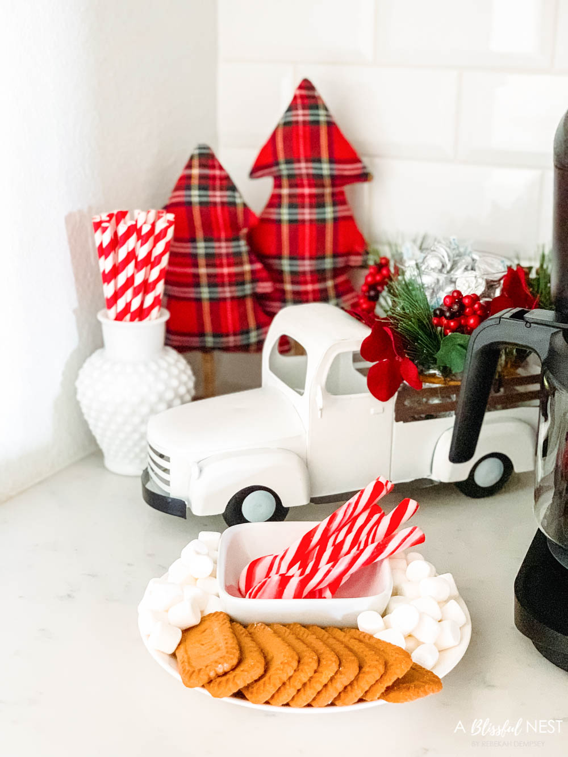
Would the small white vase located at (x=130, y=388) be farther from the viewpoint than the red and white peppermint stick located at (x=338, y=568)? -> Yes.
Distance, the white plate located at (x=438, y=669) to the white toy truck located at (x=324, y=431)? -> I get 25.1 cm.
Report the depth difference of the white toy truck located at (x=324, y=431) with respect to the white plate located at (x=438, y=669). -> My estimate is 19.9 cm.
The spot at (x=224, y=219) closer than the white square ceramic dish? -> No.
